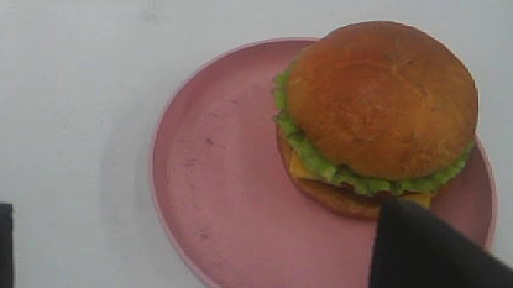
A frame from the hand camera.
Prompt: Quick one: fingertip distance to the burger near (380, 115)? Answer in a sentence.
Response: The Euclidean distance from the gripper fingertips to the burger near (380, 115) is 22 cm.

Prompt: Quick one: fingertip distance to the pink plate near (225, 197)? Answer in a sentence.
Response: The Euclidean distance from the gripper fingertips to the pink plate near (225, 197) is 27 cm.

